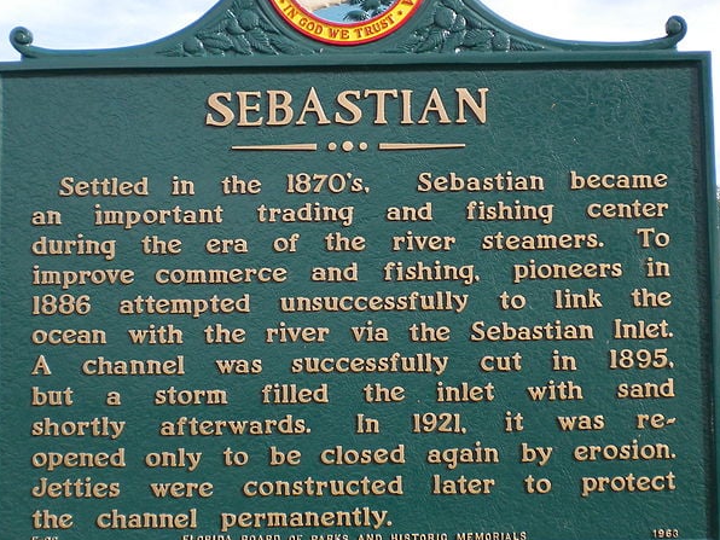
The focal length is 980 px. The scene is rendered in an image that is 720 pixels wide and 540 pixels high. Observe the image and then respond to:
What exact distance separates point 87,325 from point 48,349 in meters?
0.14

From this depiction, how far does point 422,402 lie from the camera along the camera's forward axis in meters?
2.98

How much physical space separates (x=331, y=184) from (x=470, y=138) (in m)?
0.47

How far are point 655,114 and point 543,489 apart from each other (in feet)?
4.05

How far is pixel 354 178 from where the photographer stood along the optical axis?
10.2 feet

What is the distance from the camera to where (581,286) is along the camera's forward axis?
10.0ft

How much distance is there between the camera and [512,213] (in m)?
3.09

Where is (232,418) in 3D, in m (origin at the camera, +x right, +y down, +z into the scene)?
(-0.39, 0.45, 2.96)

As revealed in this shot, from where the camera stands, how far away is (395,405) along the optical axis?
297cm

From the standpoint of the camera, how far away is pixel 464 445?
298cm

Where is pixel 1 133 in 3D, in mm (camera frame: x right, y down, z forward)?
(-1140, -435, 3084)

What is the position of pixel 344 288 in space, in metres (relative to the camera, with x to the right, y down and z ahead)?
(-0.05, 0.06, 3.04)

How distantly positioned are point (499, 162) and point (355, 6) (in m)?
0.68

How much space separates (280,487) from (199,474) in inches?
9.9

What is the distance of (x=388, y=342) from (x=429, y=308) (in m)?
0.17

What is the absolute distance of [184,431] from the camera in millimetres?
2949

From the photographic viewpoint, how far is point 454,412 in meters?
2.98

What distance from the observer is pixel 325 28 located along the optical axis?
3156 mm
